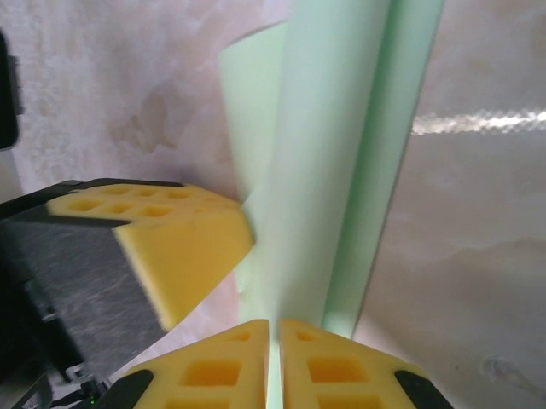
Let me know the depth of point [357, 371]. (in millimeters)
about 67 mm

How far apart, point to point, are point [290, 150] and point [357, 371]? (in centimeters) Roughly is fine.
about 5 cm

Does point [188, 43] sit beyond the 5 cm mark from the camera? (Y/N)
Y

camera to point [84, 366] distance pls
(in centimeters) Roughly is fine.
about 10 cm

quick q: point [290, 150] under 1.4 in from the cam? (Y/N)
N

